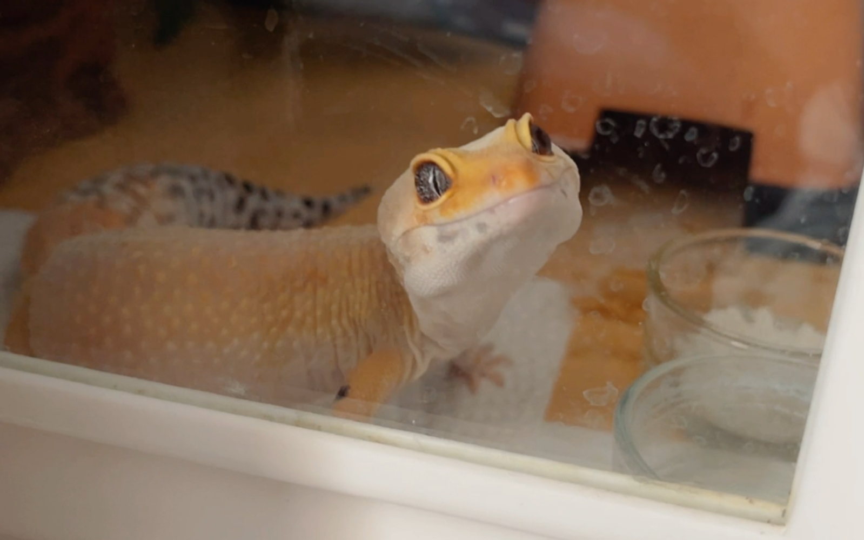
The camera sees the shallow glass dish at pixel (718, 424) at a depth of 330 mm.
